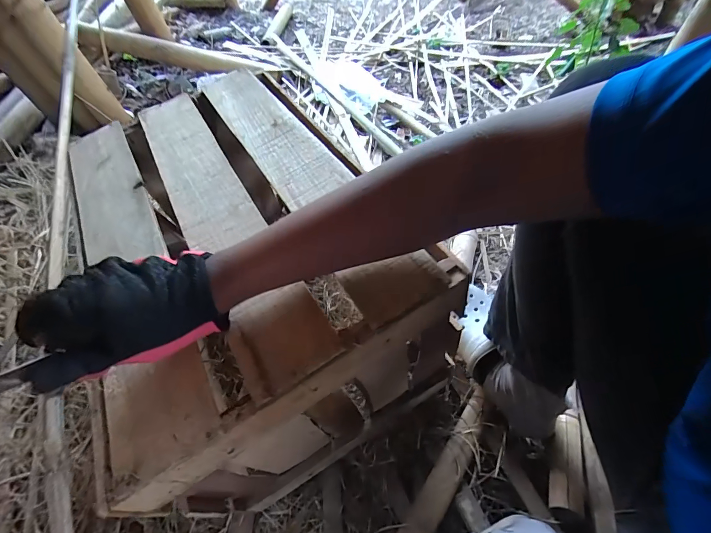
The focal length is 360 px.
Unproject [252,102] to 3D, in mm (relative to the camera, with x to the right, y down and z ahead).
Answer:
(-172, -276, 600)

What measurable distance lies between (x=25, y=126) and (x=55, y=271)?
138.0 centimetres

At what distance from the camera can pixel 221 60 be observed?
149.6 cm

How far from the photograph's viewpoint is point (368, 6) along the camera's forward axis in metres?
1.839

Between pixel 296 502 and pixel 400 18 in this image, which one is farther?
pixel 400 18

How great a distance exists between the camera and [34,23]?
96.4 cm

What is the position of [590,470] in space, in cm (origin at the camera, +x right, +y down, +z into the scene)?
(35.3, 30.6, 52.7)

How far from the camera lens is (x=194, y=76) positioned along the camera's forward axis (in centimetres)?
147.6

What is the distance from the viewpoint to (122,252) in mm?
435

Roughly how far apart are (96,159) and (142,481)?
505 mm

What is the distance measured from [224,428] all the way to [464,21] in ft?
6.487

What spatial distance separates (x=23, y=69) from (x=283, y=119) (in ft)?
3.737

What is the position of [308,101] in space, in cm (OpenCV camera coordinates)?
(-16.8, -59.5, 128.9)

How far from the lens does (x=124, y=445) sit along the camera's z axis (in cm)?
30.0

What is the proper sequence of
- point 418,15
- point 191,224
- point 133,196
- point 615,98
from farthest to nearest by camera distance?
point 418,15, point 133,196, point 191,224, point 615,98

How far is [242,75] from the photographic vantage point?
0.654 m

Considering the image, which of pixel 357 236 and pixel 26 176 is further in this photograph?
pixel 26 176

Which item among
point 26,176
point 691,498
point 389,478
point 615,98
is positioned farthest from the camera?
point 26,176

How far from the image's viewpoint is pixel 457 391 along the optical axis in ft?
2.113

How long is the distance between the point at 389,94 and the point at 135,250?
3.755 feet

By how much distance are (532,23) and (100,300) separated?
2046 mm

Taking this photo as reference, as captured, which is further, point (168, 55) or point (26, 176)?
point (168, 55)

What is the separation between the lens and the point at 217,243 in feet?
1.375
